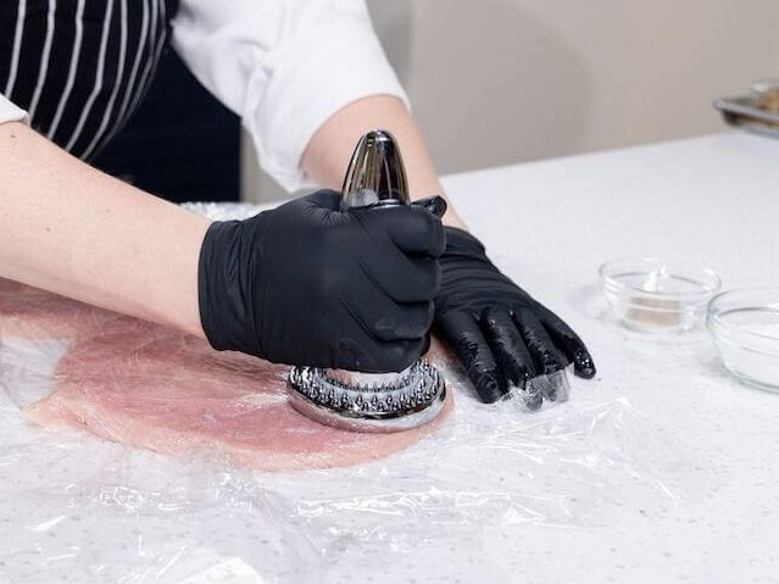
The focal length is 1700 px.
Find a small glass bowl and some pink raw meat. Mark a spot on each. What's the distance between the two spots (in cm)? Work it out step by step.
Small glass bowl: at (658, 293), depth ≈ 109.7 cm
Pink raw meat: at (159, 383), depth ≈ 96.8 cm
Difference across the image ≈ 31.5 cm
Depth difference = 109.7 - 96.8 = 12.9 cm
Straight-line distance = √(difference across the image² + depth difference²) = √(31.5² + 12.9²) = 34.0 cm
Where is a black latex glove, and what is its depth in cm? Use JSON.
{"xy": [322, 283], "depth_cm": 90.0}
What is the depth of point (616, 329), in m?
1.093
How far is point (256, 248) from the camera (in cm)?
92.8
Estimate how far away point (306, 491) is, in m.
0.876
